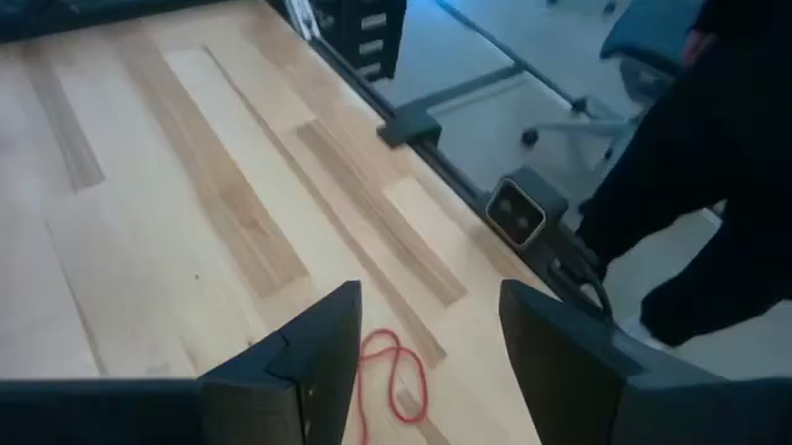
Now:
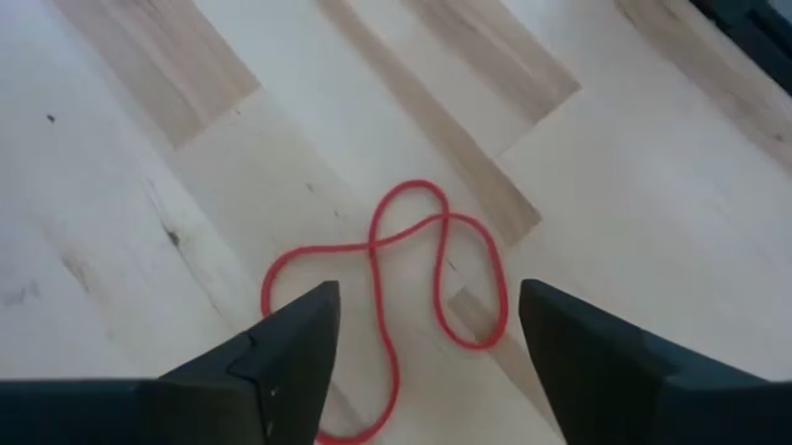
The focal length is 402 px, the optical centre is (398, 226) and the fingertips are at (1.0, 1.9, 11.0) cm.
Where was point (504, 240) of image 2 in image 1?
[427, 365]
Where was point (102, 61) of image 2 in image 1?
[229, 252]
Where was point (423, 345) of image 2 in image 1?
[381, 418]
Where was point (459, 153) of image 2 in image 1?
[407, 318]
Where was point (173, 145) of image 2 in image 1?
[260, 297]
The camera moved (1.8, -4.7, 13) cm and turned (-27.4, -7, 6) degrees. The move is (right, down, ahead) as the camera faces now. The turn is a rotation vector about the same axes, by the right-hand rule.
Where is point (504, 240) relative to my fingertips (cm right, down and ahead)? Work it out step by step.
In image 1: (427, 365)
Lens distortion: small
With the camera's turn undone = (427, 365) rotated by (27.4, 7, -6) degrees = (480, 162)
Disparity in y = 162 − 240 = -78 px
Pixels from centre = 162 − 226 = -64 px
Depth = (focal length × move down − pixels from centre × move ahead) / disparity = (402 × (-4.7) − (-64) × 13) / (-78) = (-1889.4 − (-832)) / (-78) = -1057.4 / (-78) = 13.6 cm
Right of the camera = (x − centre x) × depth / focal length = (504 − 398) × 13.6 / 402 = 3.6 cm
Down from the camera = (y − centre y) × depth / focal length = (240 − 226) × 13.6 / 402 = 0.5 cm
From the fingertips = (right, down, depth) − fingertips = (3.6, 0.5, 13.6) − (1.0, 1.9, 11.0) = (2.6, -1.4, 2.6) cm
Would closing now pinch that exact spot? no
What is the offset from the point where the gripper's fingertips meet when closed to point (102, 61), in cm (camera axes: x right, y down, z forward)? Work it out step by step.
In image 1: (229, 252)
Lens distortion: small
With the camera's turn undone = (229, 252) rotated by (27.4, 7, -6) degrees = (268, 70)
Disparity in x = 268 − 102 = 166 px
Pixels from centre = 268 − 398 = -130 px
Depth = (focal length × move right − pixels from centre × move ahead) / disparity = (402 × 1.8 − (-130) × 13) / 166 = (723.6 − (-1690)) / 166 = 2413.6 / 166 = 14.5 cm
Right of the camera ≈ -10.9 cm
Down from the camera ≈ -6.1 cm
From the fingertips = (right, down, depth) − fingertips = (-10.9, -6.1, 14.5) − (1.0, 1.9, 11.0) = (-11.9, -8.0, 3.5) cm
Would closing now pinch that exact spot? no
